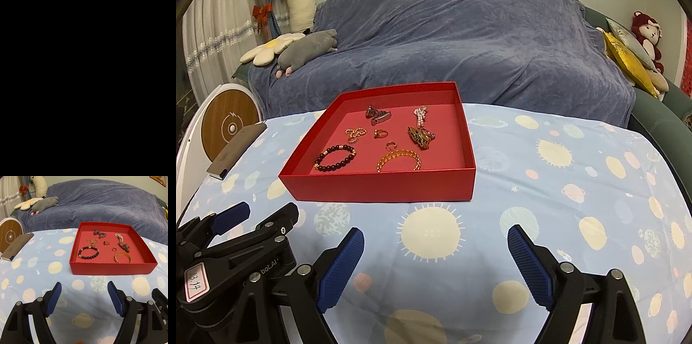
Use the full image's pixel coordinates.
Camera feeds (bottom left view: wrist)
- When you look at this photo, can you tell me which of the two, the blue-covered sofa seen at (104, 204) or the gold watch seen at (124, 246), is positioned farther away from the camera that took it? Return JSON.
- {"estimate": "blue-covered sofa"}
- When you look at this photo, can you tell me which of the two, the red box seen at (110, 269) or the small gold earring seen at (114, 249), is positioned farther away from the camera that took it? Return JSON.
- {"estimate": "small gold earring"}
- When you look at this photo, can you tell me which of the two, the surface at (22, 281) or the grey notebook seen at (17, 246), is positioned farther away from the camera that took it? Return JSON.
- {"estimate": "grey notebook seen at (17, 246)"}
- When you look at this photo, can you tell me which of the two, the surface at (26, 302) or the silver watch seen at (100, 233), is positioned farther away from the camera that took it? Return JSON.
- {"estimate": "silver watch seen at (100, 233)"}
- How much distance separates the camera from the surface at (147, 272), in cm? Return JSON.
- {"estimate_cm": 18}
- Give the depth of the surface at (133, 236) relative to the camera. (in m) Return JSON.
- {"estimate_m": 0.29}
